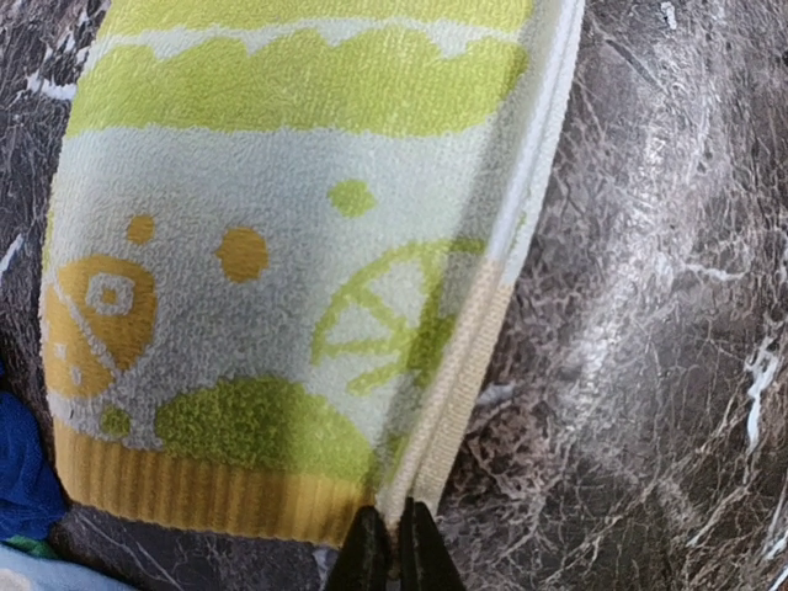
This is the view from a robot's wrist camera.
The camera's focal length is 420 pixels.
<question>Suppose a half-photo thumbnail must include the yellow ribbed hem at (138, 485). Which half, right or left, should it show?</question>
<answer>Left</answer>
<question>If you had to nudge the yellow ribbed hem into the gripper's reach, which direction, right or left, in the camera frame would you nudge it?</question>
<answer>Right</answer>
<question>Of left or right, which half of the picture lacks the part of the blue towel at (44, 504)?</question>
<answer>Right</answer>
